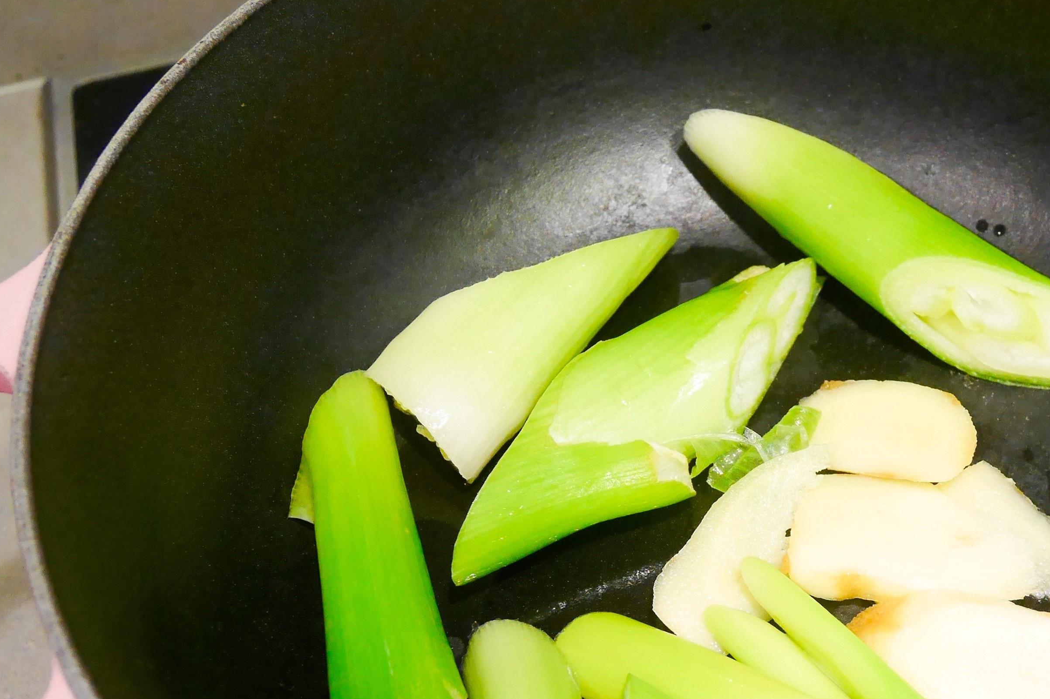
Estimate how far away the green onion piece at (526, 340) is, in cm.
27.7
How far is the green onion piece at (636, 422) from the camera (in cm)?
27.5
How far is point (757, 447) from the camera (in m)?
0.283
